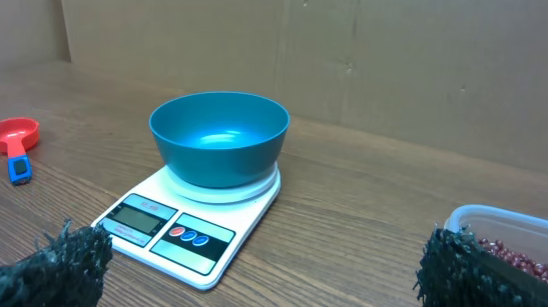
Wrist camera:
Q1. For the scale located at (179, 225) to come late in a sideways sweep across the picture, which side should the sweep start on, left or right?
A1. right

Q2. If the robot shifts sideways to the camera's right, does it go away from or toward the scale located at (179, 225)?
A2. away from

